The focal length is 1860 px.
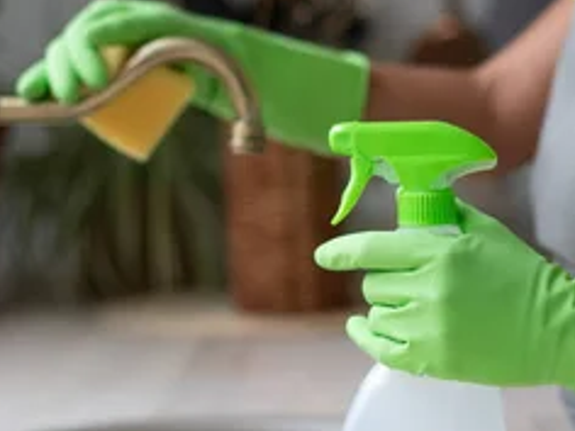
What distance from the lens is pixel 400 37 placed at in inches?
102

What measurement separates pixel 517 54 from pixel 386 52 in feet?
3.27

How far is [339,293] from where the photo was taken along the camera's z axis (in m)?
2.30

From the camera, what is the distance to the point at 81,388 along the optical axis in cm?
179

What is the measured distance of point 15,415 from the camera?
166 centimetres

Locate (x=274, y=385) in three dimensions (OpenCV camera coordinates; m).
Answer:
(-0.01, 0.16, 1.79)

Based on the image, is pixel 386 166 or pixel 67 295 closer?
pixel 386 166

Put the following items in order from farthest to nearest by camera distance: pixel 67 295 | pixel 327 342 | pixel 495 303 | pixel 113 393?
pixel 67 295
pixel 327 342
pixel 113 393
pixel 495 303

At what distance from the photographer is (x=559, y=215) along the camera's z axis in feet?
4.33

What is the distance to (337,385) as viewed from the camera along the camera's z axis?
5.84ft

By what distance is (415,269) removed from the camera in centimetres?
99

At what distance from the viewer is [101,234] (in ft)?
8.05

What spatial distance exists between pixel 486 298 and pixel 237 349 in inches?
42.0

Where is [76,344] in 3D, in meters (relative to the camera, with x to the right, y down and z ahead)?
(-0.23, 0.14, 2.07)

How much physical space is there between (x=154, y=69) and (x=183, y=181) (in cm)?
106

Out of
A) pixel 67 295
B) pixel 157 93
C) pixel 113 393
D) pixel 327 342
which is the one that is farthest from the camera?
pixel 67 295

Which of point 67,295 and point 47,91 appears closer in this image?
point 47,91

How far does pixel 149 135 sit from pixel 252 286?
0.86 meters

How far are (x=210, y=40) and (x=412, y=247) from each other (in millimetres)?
558

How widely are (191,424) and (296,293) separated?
0.71m

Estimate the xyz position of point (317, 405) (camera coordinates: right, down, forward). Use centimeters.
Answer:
(3, 17, 167)

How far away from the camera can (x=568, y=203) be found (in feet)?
4.25

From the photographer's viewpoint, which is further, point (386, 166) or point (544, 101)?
point (544, 101)
